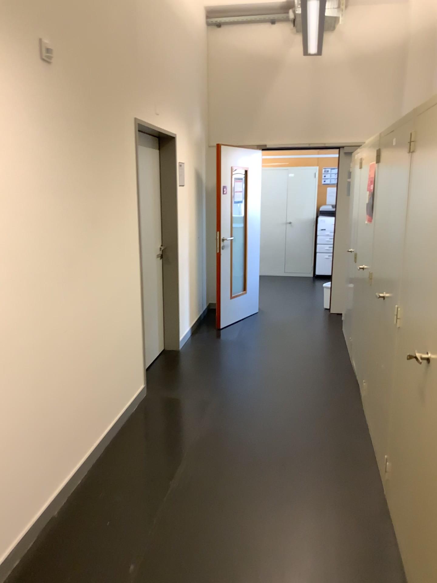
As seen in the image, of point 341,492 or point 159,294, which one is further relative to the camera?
point 159,294

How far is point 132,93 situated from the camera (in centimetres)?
324

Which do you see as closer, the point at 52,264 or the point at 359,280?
the point at 52,264

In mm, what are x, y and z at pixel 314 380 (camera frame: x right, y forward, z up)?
(787, 3943, -776)

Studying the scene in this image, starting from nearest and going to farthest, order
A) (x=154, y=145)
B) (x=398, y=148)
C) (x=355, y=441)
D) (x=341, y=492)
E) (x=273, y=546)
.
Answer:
(x=273, y=546), (x=398, y=148), (x=341, y=492), (x=355, y=441), (x=154, y=145)

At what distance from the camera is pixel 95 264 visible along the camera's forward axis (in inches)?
110

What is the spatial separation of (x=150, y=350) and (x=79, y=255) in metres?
2.03

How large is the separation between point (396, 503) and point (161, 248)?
3.06m

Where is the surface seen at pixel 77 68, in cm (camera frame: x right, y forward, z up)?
(-71, 245, 110)

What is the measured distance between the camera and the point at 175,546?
2137mm

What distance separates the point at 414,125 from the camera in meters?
2.17

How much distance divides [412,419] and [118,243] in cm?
202

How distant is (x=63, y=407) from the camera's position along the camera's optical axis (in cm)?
245

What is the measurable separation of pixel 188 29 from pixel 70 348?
12.5 ft

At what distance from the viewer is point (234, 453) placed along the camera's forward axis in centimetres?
288

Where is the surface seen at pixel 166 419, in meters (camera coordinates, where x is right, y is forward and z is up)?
(-0.35, 3.31, -0.92)

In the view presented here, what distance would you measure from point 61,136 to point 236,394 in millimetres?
2265

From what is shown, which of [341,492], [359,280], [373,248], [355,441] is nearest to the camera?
[341,492]

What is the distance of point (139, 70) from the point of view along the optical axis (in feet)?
11.0

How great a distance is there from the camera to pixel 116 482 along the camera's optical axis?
2.60 metres

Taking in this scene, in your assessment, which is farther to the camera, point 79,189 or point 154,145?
point 154,145

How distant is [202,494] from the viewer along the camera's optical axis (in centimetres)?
250

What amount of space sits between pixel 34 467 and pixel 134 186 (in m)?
1.96
